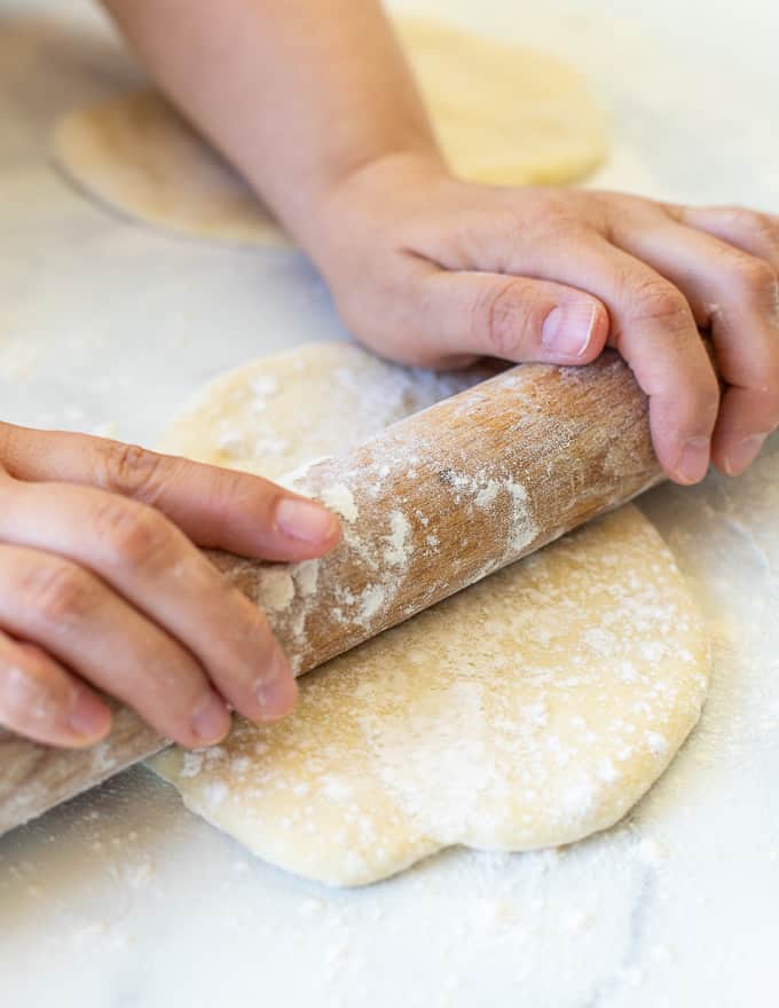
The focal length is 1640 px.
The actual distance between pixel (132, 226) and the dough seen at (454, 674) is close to 27.3 cm.
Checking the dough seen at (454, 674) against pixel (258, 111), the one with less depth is the dough seen at (454, 674).
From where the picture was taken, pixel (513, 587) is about 49.3 cm away.
